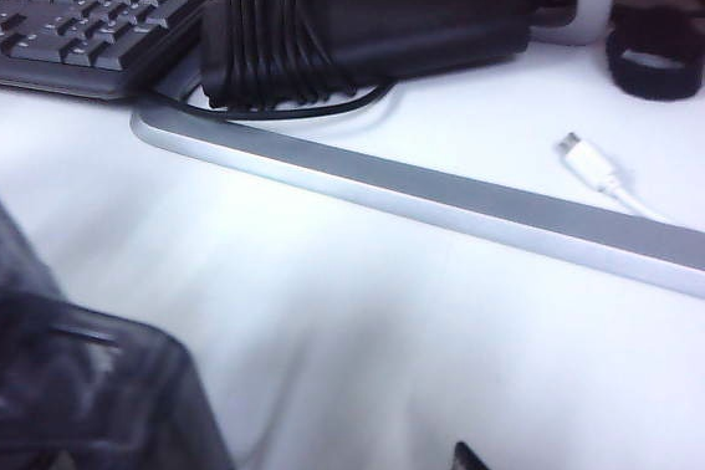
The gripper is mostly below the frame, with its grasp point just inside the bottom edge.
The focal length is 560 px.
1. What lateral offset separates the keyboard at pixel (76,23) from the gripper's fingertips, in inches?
4.8 in to the left
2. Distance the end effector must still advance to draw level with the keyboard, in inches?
9.8 in
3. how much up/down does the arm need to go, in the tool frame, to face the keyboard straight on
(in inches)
0.8 in up
